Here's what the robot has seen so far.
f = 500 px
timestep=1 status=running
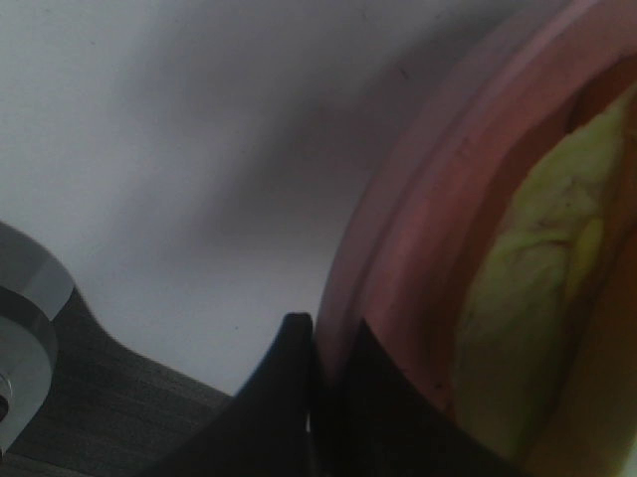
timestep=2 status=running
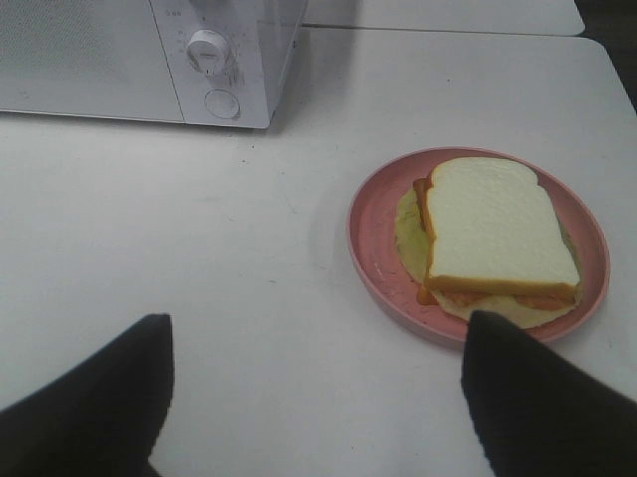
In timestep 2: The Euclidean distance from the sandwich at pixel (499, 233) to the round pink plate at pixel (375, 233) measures 4 inches.
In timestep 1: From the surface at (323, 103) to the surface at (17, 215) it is 5 inches.
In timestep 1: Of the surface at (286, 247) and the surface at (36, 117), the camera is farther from the surface at (286, 247).
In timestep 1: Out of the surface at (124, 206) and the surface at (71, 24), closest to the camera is the surface at (71, 24).
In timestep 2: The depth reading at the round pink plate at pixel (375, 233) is 17 inches.
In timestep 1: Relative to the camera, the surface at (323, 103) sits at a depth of 8 inches.
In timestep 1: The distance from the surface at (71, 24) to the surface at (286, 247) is 4 inches.
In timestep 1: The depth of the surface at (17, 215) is 7 inches.
